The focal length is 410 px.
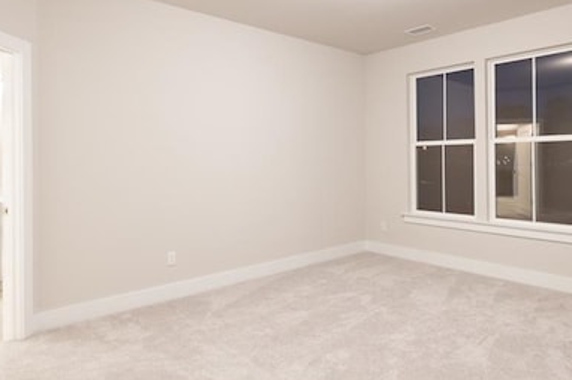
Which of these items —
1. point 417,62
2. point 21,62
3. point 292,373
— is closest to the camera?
point 292,373

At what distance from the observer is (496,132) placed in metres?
4.40

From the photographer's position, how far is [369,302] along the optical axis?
12.2 ft

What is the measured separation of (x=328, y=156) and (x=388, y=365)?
3.12 metres

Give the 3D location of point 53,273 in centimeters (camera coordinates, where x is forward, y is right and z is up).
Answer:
(335, -180, -63)

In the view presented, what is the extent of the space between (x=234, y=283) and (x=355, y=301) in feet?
4.37

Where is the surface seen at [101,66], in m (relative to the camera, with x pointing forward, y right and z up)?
(3.46, -1.54, 1.05)

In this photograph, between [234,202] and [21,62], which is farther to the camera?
[234,202]

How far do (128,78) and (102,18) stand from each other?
0.52 metres

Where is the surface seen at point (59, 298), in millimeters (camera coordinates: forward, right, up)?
(3390, -1767, -835)

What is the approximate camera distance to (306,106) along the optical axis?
5.03 metres

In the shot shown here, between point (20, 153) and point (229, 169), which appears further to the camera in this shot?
point (229, 169)

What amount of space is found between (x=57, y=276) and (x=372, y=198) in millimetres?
3839

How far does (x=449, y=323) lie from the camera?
10.5 ft

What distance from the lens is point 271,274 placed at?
4730mm

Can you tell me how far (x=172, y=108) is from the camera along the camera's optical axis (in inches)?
153

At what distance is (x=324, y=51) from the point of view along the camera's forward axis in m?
5.18

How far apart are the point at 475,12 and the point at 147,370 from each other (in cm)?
415

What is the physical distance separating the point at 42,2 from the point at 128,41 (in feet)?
2.16

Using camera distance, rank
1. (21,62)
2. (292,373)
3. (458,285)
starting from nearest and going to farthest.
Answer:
(292,373)
(21,62)
(458,285)

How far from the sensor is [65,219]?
339 cm

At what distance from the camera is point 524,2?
3596 millimetres

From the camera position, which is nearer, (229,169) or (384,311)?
(384,311)
